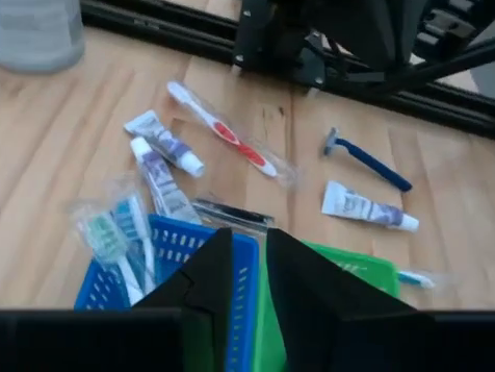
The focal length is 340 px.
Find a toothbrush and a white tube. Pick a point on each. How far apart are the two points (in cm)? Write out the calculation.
Toothbrush: at (181, 94), depth ≈ 37.4 cm
White tube: at (345, 204), depth ≈ 35.1 cm
Offset across the image ≈ 21.2 cm
Depth offset = 37.4 - 35.1 = 2.3 cm
Straight-line distance = sqrt(offset across the image^2 + depth offset^2) = sqrt(21.2^2 + 2.3^2) = 21.3 cm
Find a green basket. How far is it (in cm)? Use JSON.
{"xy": [373, 269], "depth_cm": 27.3}
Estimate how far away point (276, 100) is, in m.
0.431
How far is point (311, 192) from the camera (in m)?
0.364
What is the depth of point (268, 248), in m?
0.101
